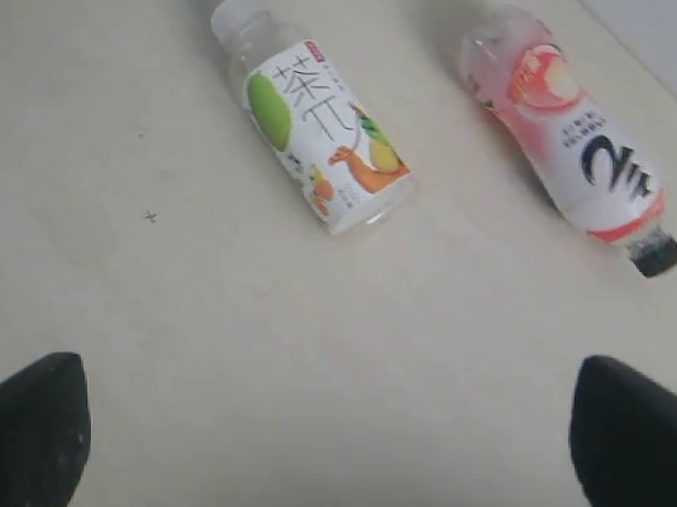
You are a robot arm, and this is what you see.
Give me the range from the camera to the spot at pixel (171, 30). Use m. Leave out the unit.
0.455
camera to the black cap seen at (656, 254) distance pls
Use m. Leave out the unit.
0.432
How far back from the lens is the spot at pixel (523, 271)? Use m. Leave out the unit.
0.460
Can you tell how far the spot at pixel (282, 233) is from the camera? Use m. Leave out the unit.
0.437
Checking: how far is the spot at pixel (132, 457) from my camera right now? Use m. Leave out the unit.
0.392
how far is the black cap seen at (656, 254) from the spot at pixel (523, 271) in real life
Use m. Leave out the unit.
0.087
